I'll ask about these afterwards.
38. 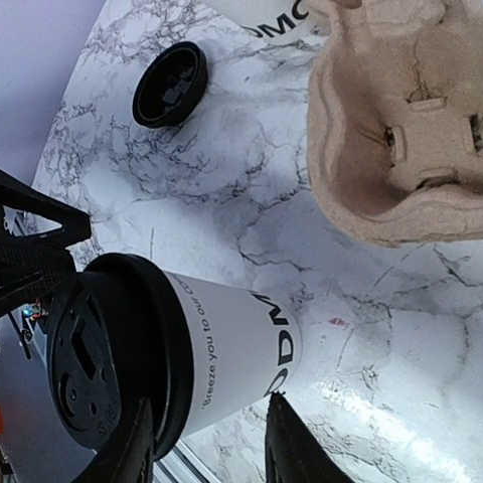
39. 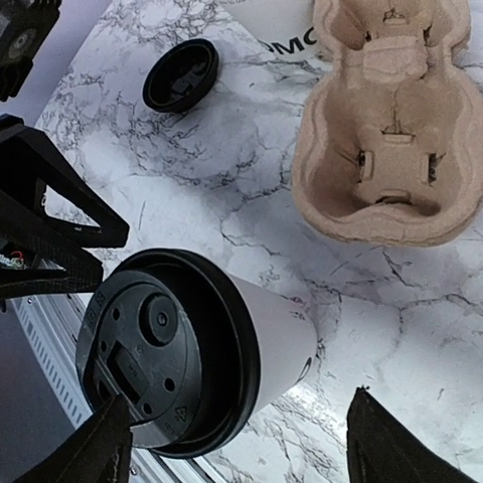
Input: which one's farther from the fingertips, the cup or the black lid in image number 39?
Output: the black lid
